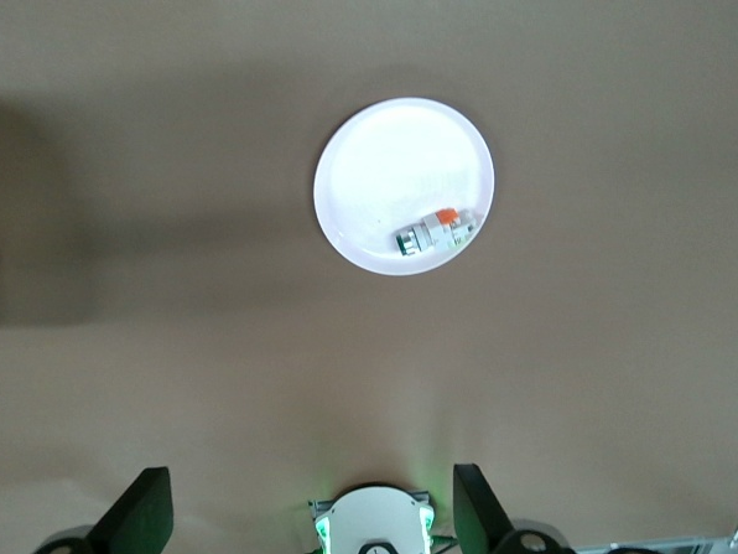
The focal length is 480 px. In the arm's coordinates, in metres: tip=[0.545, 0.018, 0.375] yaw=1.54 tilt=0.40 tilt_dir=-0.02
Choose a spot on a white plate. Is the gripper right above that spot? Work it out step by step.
White plate: at (406, 160)
Spot straight below the gripper: (326, 180)
Error right in the image ≈ 0.082 m
Error up in the image ≈ 0.017 m
Image right, in the arm's axes = (cos(yaw), sin(yaw)) = (cos(1.54), sin(1.54)) = (0.031, 1.000)
Image up, in the arm's axes = (-sin(yaw), cos(yaw)) = (-1.000, 0.031)
Move = error right * image right + error up * image up = 0.082 * (0.031, 1.000) + 0.017 * (-1.000, 0.031) = (-0.014, 0.083) m
Target = tip + move = (0.545, 0.018) + (-0.014, 0.083) = (0.531, 0.101) m
Length of the move = sqrt((-0.014)^2 + 0.083^2) = 0.084 m
Lined up (within 0.02 m)? 0.084 >= 0.02, so no
